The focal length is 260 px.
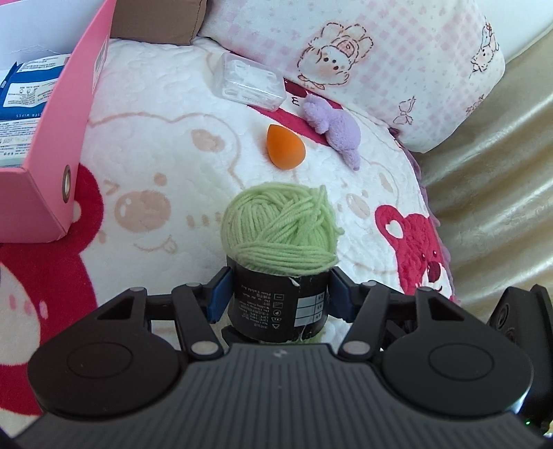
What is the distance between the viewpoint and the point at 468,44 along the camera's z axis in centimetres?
31.3

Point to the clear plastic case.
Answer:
(251, 81)

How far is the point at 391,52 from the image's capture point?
34.4 cm

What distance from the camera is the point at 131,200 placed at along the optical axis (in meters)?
0.190

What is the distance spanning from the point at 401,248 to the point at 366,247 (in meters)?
0.079

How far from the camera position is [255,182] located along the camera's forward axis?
263 mm

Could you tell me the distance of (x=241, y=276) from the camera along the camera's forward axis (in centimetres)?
12.5

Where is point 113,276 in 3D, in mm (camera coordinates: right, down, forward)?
(-124, 47, 161)

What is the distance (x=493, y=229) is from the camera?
53.9cm

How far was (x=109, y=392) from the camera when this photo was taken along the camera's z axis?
0.126 feet

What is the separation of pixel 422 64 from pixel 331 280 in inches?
17.91

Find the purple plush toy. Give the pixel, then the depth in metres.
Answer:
(337, 130), 0.337 metres

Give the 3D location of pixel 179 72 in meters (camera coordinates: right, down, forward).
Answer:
(-0.120, -0.170, 0.262)

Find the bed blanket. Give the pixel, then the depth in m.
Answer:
[156,145], 0.218 m

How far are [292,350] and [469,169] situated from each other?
84.4 centimetres

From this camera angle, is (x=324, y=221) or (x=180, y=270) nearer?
(x=324, y=221)

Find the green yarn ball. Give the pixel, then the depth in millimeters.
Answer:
[282,226], 123 millimeters

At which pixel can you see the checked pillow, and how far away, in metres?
(397, 52), 0.344 metres

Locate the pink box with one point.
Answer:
[45,162]

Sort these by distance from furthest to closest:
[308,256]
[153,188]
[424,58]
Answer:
[424,58] → [153,188] → [308,256]

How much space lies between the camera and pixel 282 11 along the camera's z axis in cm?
26.6

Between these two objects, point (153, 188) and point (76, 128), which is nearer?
point (76, 128)

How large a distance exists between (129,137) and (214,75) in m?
0.144
